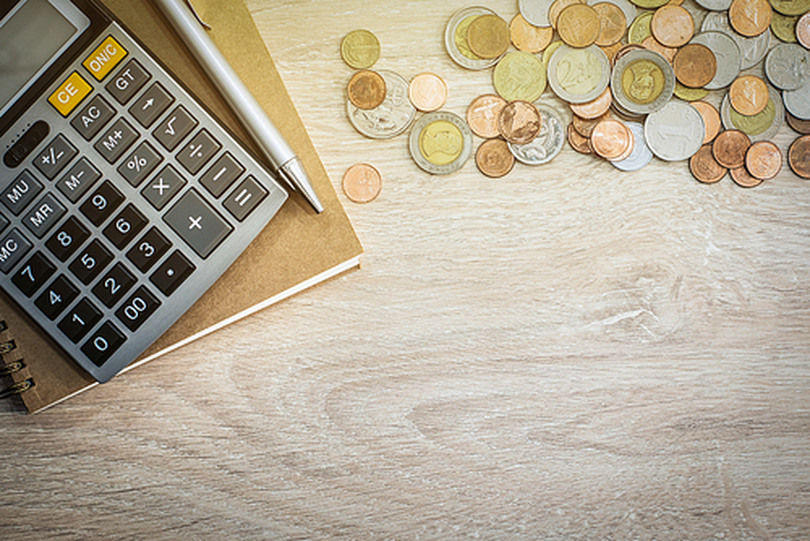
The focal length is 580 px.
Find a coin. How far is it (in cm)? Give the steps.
Position in the image: (441, 143)
Edge pixels: (412, 132), (470, 154)
Apparent span = √((470 - 412)² + (154 - 132)²) = 62 px
True span ≈ 2.6 cm
Distance from the camera = focal length · true span / apparent span = 580 · 2.6 / 62 = 24.3 cm
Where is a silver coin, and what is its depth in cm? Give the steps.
Position in the image: (384, 110)
Edge pixels: (362, 133), (407, 81)
Apparent span = √((407 - 362)² + (133 - 81)²) = 69 px
True span ≈ 2.9 cm
Distance from the camera = focal length · true span / apparent span = 580 · 2.9 / 69 = 24.4 cm
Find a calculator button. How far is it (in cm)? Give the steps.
Position in the image: (198, 224)
Edge pixels: (177, 201), (217, 245)
Apparent span = √((217 - 177)² + (245 - 201)²) = 59 px
True span ≈ 2.1 cm
Distance from the camera = focal length · true span / apparent span = 580 · 2.1 / 59 = 20.6 cm
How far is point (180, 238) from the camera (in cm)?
20.5
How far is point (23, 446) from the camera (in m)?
0.238
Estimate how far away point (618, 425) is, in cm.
24.4
